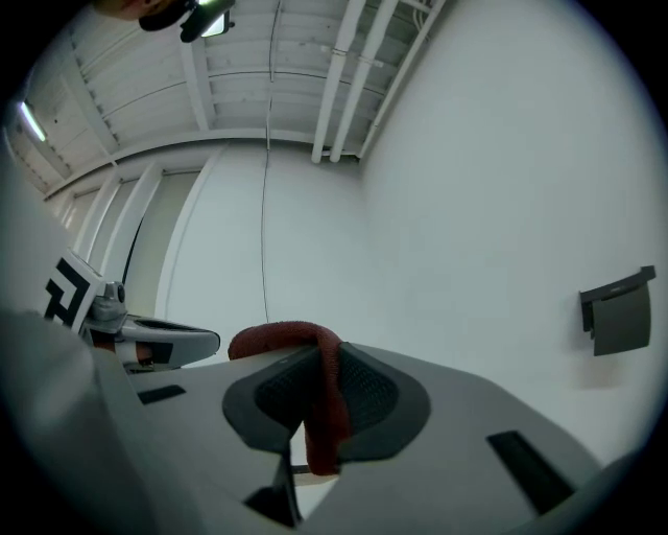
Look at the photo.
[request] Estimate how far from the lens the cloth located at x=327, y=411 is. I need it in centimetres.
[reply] 9.0 cm
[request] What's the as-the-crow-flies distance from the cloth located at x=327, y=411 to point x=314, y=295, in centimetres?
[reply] 93.7 cm
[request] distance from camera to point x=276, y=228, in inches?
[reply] 43.6 in
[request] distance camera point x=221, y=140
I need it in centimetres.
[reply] 124.7 cm
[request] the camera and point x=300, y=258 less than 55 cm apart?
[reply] no
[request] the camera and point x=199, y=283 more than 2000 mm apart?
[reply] no
